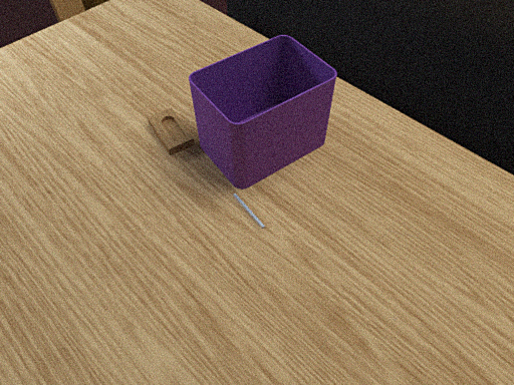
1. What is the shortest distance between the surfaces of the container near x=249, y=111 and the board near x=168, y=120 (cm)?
0.8 cm
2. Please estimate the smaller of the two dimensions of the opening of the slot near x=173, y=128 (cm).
2.1 cm
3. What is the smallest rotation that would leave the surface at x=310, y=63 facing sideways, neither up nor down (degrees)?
0 deg
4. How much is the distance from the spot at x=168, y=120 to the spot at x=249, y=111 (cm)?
13.3 cm
